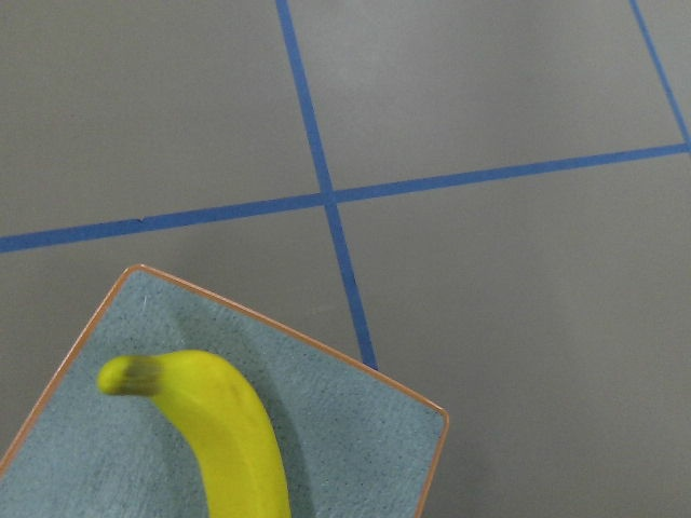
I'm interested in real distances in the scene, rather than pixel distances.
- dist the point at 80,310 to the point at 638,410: 439 mm.
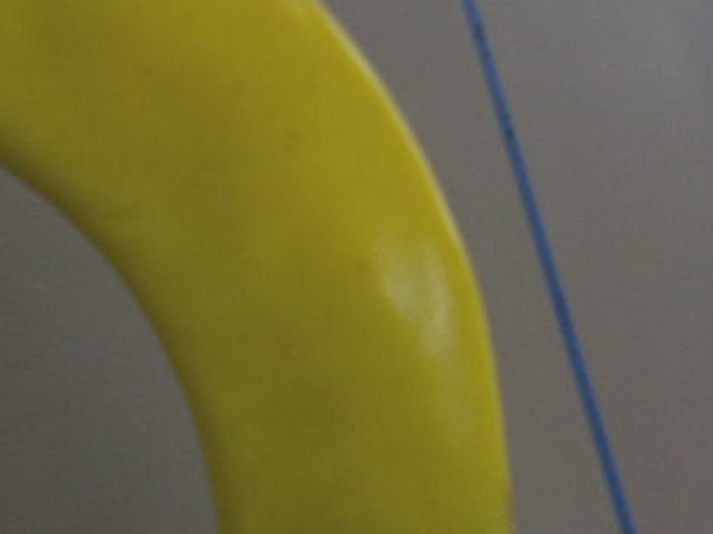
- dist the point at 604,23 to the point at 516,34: 85 mm.
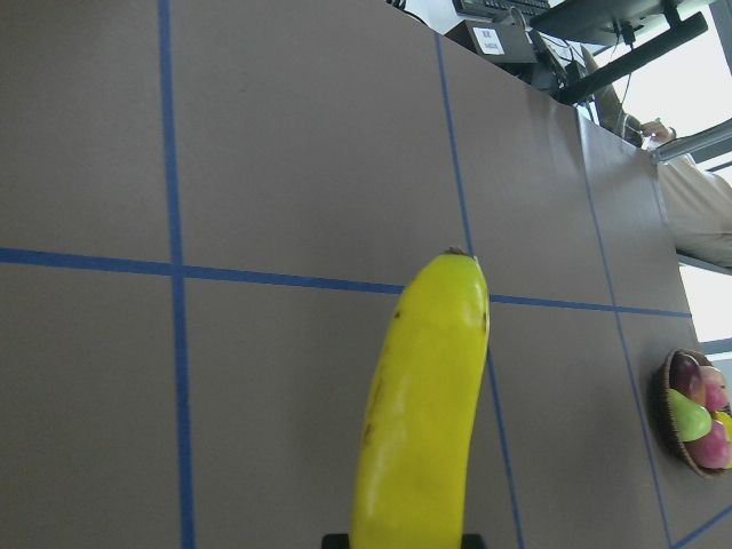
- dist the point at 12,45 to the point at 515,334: 617 mm.
